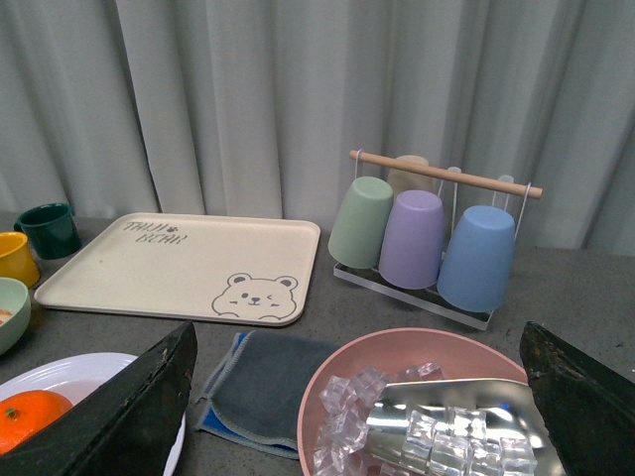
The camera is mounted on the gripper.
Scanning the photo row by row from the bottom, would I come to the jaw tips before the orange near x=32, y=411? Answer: no
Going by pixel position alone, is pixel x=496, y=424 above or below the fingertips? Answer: below
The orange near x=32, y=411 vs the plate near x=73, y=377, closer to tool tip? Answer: the orange
